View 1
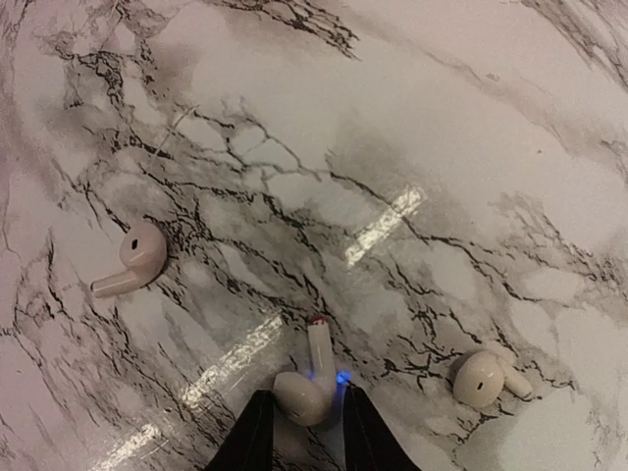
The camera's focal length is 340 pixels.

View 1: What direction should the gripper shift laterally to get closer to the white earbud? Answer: left
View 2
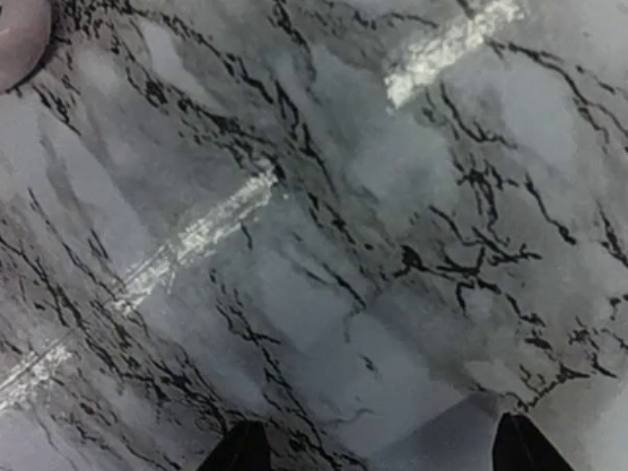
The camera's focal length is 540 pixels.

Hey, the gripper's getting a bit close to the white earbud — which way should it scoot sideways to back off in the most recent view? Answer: right
